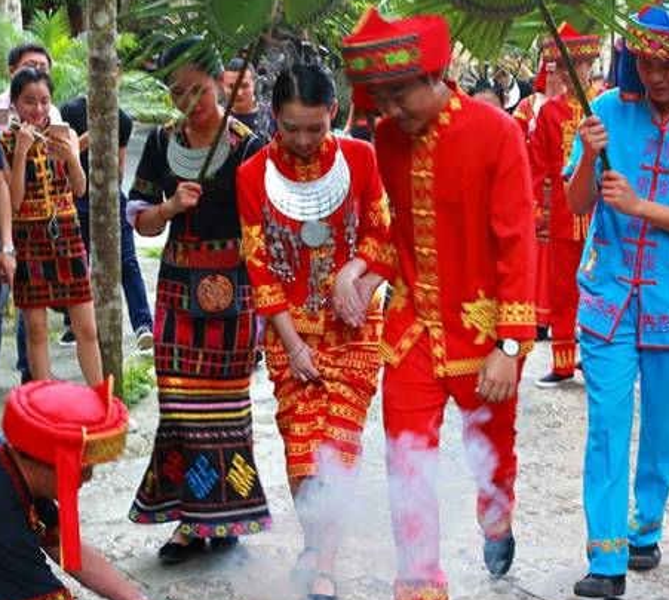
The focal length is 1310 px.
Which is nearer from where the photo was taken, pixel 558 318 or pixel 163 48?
pixel 163 48

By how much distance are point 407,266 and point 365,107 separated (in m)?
0.53

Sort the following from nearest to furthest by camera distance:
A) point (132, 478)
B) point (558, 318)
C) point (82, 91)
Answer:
point (132, 478) → point (558, 318) → point (82, 91)

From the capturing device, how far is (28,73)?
22.2ft

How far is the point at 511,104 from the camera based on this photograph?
12.4 meters

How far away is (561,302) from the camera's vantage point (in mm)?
7954

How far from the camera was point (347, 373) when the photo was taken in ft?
14.9

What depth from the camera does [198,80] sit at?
464cm

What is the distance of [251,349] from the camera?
4.93 meters

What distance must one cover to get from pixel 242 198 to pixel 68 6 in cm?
2924

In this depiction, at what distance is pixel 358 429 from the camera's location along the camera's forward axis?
455cm

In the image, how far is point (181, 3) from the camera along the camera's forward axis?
3986mm

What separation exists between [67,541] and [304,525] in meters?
1.46

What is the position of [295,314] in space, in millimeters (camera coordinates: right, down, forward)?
(-134, 49, 4548)

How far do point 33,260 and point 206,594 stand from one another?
277 cm

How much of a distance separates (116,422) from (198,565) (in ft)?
5.62

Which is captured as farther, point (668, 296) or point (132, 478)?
point (132, 478)

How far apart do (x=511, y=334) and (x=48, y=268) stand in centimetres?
345

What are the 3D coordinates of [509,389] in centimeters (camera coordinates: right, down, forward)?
(55, 28, 407)

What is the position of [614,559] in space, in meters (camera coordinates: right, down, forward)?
(0.97, 0.90, 4.50)

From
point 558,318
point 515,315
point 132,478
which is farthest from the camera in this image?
point 558,318

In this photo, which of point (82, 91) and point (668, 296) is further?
point (82, 91)

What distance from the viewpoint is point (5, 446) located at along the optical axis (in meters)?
3.46
